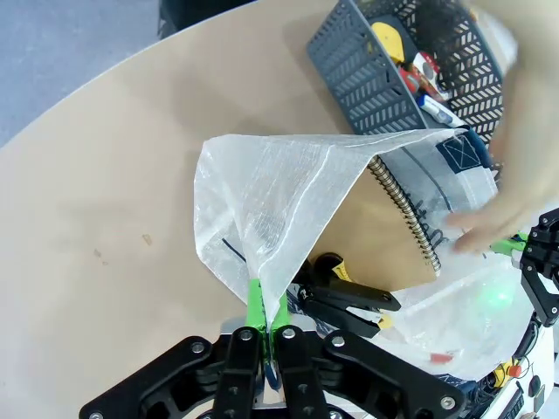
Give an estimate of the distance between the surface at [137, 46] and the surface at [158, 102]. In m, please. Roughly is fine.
1.08 meters
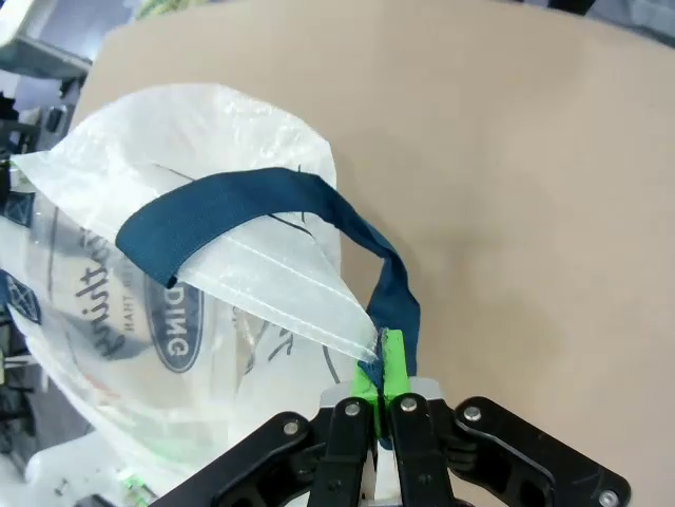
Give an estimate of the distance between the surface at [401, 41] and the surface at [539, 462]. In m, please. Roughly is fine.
0.45 meters
